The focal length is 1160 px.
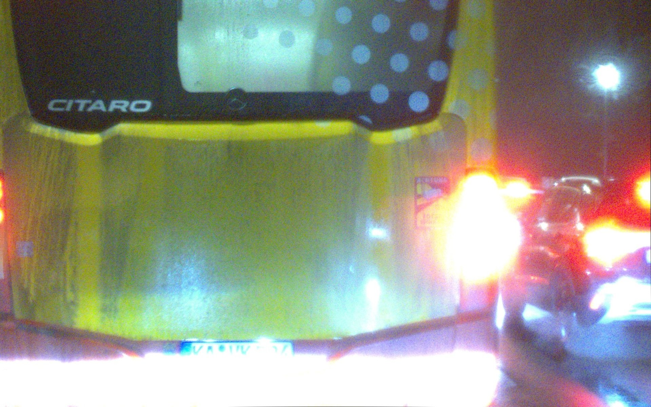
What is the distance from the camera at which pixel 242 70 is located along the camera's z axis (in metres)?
5.35

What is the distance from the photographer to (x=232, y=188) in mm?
5356

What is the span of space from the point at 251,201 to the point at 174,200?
35 cm

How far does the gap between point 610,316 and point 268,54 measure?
18.3ft

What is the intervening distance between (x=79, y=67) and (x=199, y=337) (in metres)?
1.36

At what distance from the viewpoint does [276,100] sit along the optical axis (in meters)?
5.37

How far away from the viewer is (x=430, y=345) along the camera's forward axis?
17.8ft

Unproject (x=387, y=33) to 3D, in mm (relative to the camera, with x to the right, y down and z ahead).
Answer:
(297, -771, 5433)

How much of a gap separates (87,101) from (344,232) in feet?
4.35

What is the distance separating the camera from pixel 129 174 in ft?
17.5

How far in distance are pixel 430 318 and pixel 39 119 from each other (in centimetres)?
206

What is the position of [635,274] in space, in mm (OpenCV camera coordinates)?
(2688, 643, 10007)

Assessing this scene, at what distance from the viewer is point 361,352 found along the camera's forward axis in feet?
17.7

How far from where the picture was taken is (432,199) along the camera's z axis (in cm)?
539

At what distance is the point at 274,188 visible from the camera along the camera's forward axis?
5.35 metres

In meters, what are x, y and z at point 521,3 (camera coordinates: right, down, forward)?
(0.92, -0.90, 5.40)

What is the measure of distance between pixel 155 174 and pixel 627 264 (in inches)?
230

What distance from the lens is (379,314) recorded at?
5.41m
